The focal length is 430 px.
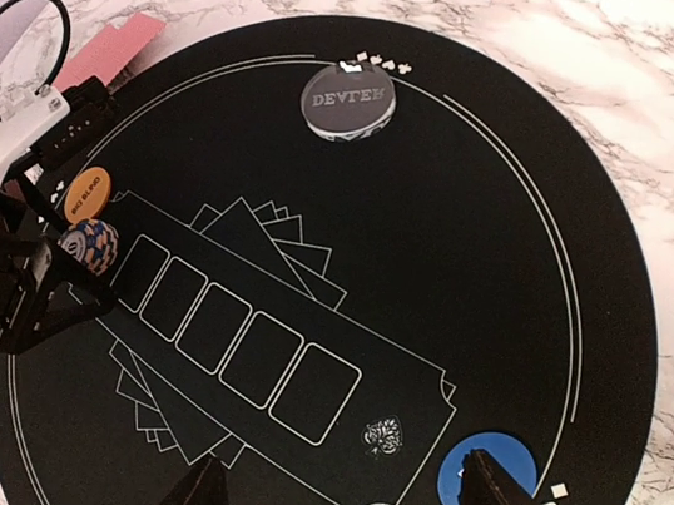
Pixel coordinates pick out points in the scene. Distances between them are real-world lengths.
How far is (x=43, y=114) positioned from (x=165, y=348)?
0.492 feet

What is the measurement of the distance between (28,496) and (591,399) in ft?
1.240

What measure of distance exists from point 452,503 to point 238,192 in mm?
214

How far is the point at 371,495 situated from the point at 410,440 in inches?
1.36

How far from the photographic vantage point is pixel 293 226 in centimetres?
24.8

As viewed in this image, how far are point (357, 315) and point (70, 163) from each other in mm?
280

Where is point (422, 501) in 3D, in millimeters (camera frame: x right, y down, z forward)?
(42, 121, 184)

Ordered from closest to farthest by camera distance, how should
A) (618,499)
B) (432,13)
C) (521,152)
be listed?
1. (618,499)
2. (521,152)
3. (432,13)

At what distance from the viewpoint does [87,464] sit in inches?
8.99

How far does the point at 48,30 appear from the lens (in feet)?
1.434

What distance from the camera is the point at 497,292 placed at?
0.688 ft

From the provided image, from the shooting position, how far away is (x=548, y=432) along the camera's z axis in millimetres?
181

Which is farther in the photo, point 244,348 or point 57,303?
point 57,303

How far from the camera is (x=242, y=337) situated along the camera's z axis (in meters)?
0.233

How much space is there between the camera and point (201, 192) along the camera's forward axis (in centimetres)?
27.2

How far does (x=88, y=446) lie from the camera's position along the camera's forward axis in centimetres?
23.2

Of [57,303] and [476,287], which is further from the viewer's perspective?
[57,303]

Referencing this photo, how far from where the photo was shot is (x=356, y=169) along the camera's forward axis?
0.251 metres

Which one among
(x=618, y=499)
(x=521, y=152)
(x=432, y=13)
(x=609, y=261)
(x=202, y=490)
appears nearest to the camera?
(x=202, y=490)

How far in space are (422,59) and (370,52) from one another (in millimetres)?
38

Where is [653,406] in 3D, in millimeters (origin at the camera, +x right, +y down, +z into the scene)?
(162, 78, 171)

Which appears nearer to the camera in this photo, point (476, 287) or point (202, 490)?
point (202, 490)

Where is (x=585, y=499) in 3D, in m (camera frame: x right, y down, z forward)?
(0.123, 0.121, 0.165)
